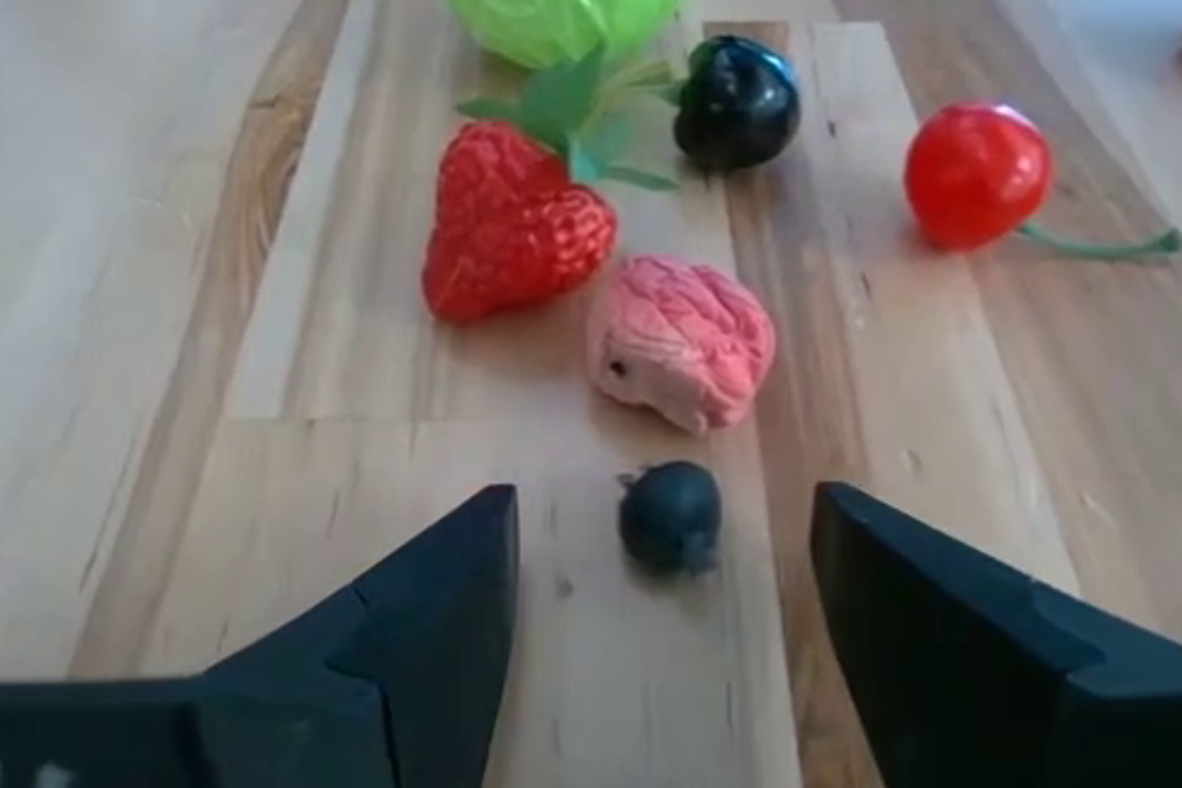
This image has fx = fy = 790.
In terms of distance to the camera, which is greater: the small dark berry at pixel column 670, row 519 or the red cherry at pixel column 978, row 173?
The red cherry
How wide must the gripper open to fit around the dark round fruit at pixel column 735, row 100? A rough figure will do.
Around 23 mm
The small dark berry at pixel column 670, row 519 — how wide is it in reality? A rough figure will do.
Around 14 mm
Is the dark round fruit at pixel column 735, row 100 or is the red strawberry at pixel column 514, row 217 the farther one from the camera?
The dark round fruit
